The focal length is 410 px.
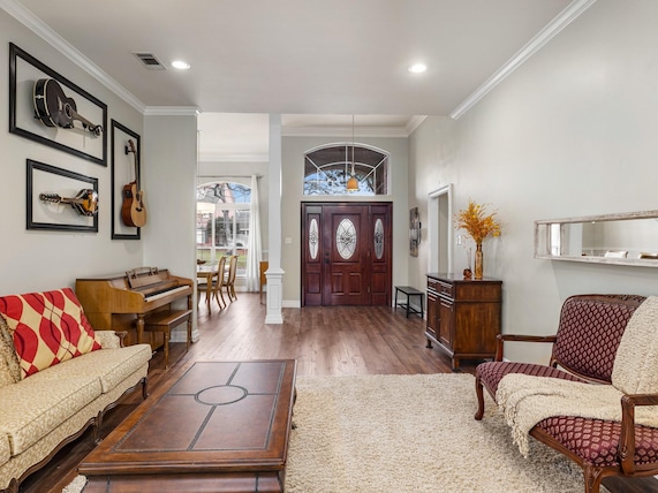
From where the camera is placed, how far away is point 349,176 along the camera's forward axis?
781 centimetres

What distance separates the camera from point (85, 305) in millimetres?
3454

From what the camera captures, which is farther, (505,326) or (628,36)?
(505,326)

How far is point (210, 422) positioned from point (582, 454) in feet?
5.09

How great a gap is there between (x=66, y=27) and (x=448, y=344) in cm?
414

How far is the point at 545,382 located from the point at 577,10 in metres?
2.45

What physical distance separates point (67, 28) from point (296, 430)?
3.30 metres

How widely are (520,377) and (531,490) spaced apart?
548mm

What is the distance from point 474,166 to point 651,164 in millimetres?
2443

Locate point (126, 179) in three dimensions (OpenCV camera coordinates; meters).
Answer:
(-2.21, -0.74, 4.41)

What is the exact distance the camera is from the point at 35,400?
6.51ft

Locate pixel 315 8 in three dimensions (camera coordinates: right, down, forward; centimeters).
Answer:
(-9, -161, 274)

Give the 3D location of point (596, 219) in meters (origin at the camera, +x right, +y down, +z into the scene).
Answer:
(1.60, -0.16, 2.45)

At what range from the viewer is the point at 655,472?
1630 millimetres

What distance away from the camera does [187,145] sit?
4831 mm

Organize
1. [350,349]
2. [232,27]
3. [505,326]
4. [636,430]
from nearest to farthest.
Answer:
[636,430], [232,27], [505,326], [350,349]

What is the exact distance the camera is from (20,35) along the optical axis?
110 inches

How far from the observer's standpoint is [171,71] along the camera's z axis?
3769 mm

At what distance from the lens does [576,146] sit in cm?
282

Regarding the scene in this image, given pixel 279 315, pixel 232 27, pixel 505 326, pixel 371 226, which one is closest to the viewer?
pixel 232 27

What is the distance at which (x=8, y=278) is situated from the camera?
271cm

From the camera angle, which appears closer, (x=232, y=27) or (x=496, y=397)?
(x=496, y=397)

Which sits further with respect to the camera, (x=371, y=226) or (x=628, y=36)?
(x=371, y=226)
